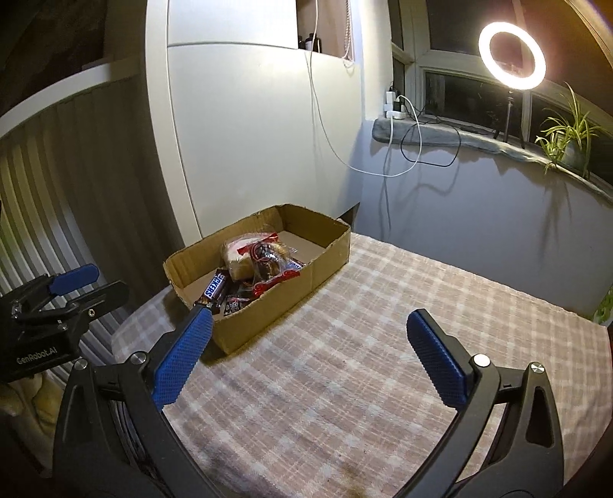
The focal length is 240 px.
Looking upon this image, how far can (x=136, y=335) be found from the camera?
25.9cm

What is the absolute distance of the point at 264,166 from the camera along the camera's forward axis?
47.3 centimetres

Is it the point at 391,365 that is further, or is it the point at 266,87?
the point at 266,87

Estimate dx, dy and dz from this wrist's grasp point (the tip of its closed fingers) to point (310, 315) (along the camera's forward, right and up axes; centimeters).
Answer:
(17.2, 0.4, -6.0)

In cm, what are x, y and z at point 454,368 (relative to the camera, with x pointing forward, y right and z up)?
(6.0, 5.0, -4.3)

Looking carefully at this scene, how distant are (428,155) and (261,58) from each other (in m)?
0.553

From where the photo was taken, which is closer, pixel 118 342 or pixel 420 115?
pixel 118 342

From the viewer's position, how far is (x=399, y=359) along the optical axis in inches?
9.14

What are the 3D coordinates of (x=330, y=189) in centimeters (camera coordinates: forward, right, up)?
(69.7, 7.1, 15.9)

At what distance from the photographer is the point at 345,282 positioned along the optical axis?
0.349 meters

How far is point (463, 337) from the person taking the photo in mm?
240

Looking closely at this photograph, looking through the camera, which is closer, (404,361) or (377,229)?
(404,361)

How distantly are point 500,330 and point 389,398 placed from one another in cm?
19.6

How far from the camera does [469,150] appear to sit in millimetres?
540

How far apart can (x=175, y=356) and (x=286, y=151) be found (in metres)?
0.501

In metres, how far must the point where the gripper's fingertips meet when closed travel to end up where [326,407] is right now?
0.143

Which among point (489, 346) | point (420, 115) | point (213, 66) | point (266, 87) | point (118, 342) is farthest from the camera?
point (420, 115)

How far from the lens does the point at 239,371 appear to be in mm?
229

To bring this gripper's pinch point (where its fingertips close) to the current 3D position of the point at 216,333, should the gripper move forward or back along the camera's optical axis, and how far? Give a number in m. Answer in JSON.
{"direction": "forward", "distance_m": 0.093}

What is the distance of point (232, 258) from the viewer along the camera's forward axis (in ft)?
1.018

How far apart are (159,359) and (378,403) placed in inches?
8.46

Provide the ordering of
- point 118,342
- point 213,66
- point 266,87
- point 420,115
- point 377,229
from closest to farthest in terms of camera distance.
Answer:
point 118,342 < point 213,66 < point 266,87 < point 377,229 < point 420,115

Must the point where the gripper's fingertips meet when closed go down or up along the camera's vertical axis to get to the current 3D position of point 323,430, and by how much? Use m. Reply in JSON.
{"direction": "down", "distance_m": 0.142}

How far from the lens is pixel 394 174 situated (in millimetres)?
745

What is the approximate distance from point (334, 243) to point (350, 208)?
0.601m

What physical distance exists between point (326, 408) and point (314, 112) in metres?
0.594

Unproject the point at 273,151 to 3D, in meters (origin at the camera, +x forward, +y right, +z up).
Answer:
(0.478, -0.073, 0.193)
